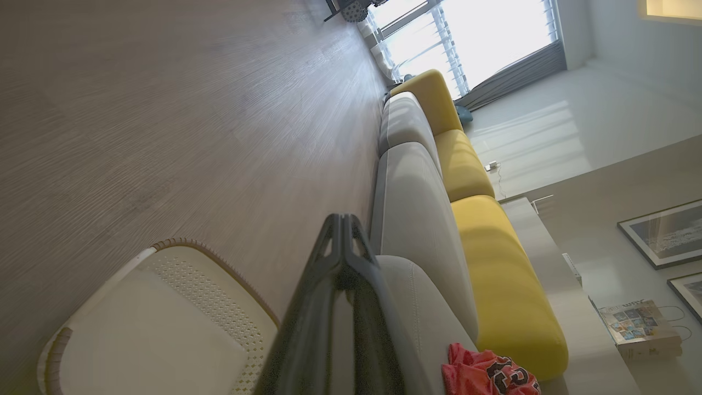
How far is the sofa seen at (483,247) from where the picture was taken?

It's roughly 155.4 cm from the lens.

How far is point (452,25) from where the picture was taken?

It's roughly 335.9 cm from the lens.

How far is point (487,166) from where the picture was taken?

It's roughly 261.8 cm from the lens.

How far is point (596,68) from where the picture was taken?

It's roughly 314.4 cm from the lens.

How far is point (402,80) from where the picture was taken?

It's roughly 354.3 cm from the lens.

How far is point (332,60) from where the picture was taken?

It's roughly 183.9 cm from the lens.

